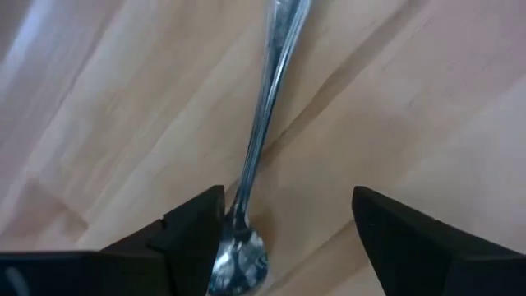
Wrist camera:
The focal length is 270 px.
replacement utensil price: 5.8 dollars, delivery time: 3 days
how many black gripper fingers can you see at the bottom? two fingers
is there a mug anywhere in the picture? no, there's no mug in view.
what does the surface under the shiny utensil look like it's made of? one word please wood
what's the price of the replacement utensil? 5.8 dollars
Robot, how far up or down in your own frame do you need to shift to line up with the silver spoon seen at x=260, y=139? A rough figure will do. Estimate: 2 centimetres up.
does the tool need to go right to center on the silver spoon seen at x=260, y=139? No.
